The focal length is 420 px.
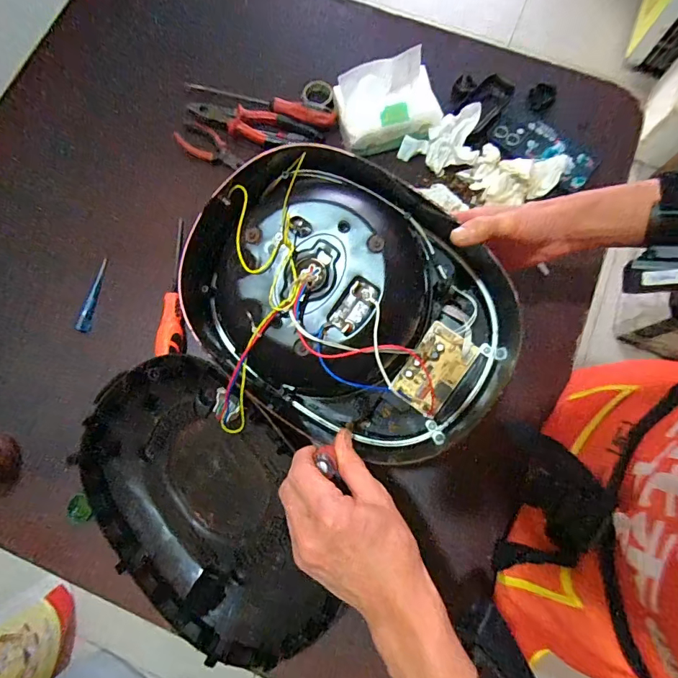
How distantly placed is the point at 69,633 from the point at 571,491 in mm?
1382

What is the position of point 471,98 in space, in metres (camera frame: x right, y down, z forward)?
(0.202, -0.366, 0.646)

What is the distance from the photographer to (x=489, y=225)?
40.4 centimetres

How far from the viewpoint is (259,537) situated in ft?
1.631

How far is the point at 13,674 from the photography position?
973 millimetres

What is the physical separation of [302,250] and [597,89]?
60.4 cm

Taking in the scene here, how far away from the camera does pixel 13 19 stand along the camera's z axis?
1133 millimetres

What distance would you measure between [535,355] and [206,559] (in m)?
0.508

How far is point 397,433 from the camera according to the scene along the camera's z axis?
51.6cm

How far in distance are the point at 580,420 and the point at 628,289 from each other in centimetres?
14.2

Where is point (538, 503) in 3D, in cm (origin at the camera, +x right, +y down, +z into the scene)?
(19.0, 15.7, 40.5)

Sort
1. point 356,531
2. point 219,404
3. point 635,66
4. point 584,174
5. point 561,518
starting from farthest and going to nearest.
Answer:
1. point 635,66
2. point 584,174
3. point 219,404
4. point 561,518
5. point 356,531

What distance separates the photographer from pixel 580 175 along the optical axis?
622mm

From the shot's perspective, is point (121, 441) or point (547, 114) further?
point (547, 114)

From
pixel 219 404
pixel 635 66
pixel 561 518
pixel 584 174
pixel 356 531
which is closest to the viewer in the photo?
pixel 356 531

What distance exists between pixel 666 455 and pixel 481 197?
421 mm

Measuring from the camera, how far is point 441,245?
0.507 metres

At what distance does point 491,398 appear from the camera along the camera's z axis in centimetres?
50.9

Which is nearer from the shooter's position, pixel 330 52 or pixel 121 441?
pixel 121 441

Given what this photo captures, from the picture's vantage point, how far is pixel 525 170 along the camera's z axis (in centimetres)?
60.7

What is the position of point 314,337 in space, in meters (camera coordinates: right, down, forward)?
(-0.023, -0.002, 0.386)

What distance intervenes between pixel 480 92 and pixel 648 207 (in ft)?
1.226
